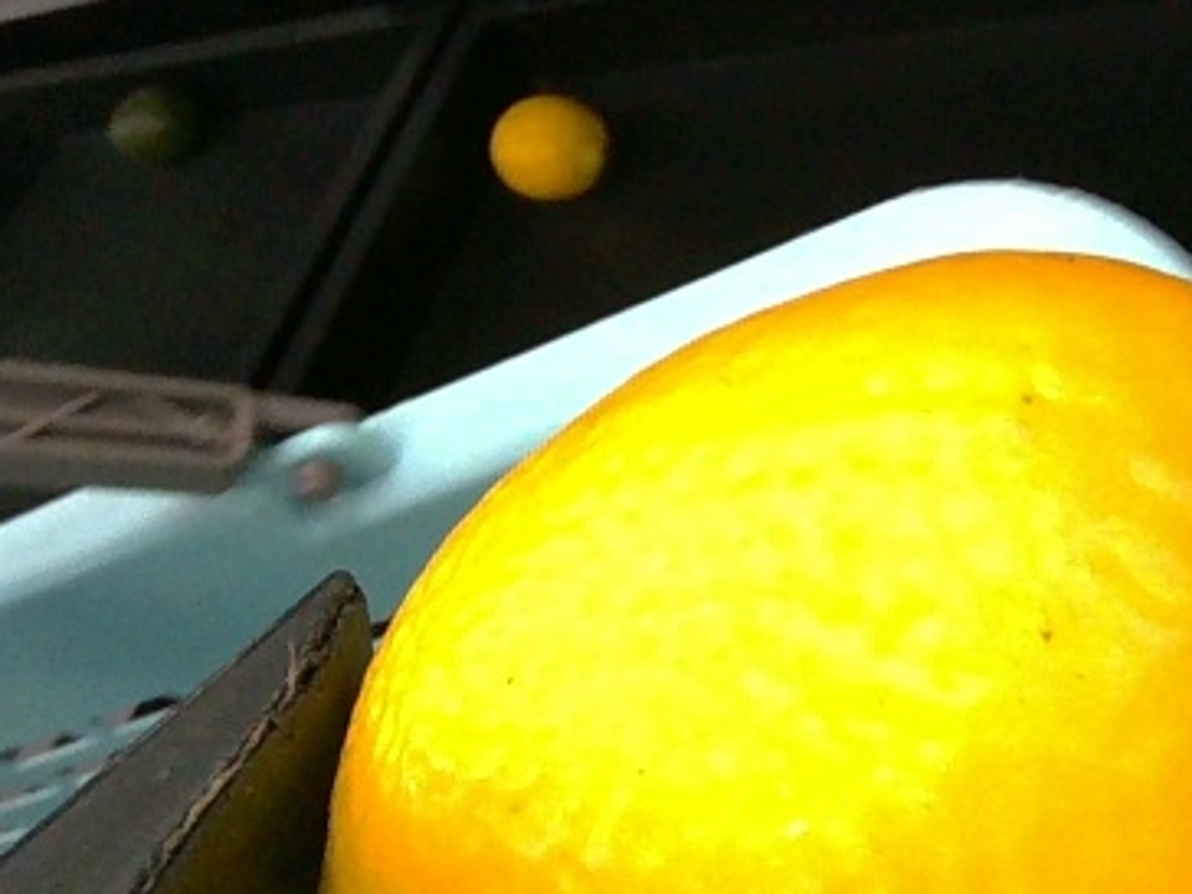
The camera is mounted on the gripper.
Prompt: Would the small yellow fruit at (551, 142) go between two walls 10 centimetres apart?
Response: Yes

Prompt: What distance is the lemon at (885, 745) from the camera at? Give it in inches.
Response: Along the camera's viewing axis, the lemon at (885, 745) is 2.5 inches out.

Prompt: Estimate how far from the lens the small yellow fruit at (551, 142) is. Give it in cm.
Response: The estimated depth of the small yellow fruit at (551, 142) from the camera is 83.2 centimetres.

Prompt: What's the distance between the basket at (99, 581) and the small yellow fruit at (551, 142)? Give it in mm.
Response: The vector from the basket at (99, 581) to the small yellow fruit at (551, 142) has a length of 657 millimetres.

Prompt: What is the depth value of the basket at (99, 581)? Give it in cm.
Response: The camera sees the basket at (99, 581) at a depth of 19.6 centimetres.

